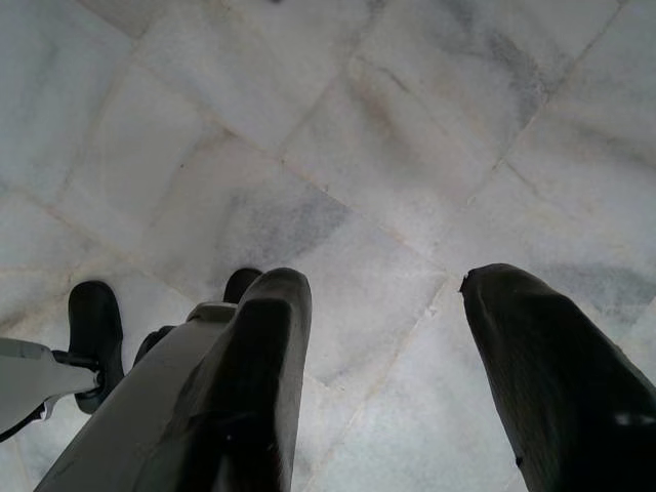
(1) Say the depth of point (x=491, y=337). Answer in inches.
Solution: 3 inches
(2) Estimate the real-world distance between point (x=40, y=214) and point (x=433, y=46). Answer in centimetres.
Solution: 65 centimetres
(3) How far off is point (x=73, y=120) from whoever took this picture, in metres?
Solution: 0.62 metres
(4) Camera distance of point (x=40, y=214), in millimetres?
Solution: 631 millimetres
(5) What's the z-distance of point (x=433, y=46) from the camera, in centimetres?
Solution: 63 centimetres
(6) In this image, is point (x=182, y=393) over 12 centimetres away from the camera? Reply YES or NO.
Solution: NO
